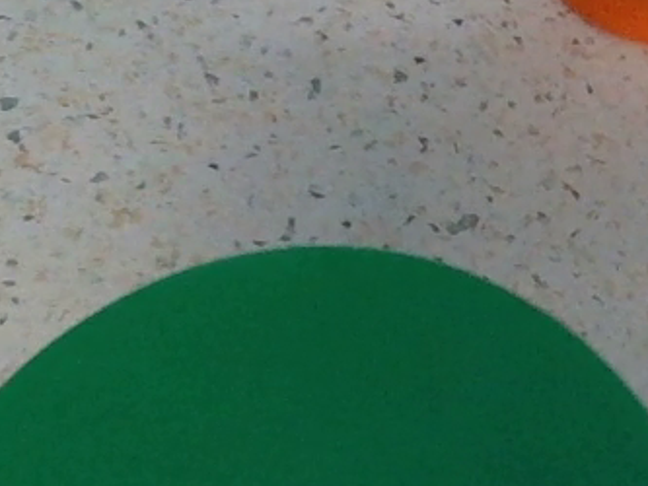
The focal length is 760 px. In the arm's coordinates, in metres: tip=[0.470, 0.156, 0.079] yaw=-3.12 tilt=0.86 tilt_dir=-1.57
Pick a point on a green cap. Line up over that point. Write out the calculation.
Green cap: pixel (298, 434)
Spot straight below the gripper: (341, 444)
Offset right in the image: about -0.004 m
Offset up in the image: about -0.002 m
Image right, in the arm's axes = (cos(yaw), sin(yaw)) = (cos(-3.12), sin(-3.12)) = (-1.000, -0.022)
Image up, in the arm's axes = (-sin(yaw), cos(yaw)) = (0.022, -1.000)
Move = offset right * image right + offset up * image up = -0.004 * (-1.000, -0.022) + (-0.002) * (0.022, -1.000) = (0.004, 0.002) m
Target = tip + move = (0.470, 0.156) + (0.004, 0.002) = (0.474, 0.158) m
Length of the move = sqrt(0.004^2 + 0.002^2) = 0.004 m
Lined up already (within 0.02 m)? 0.004 < 0.02, so yes
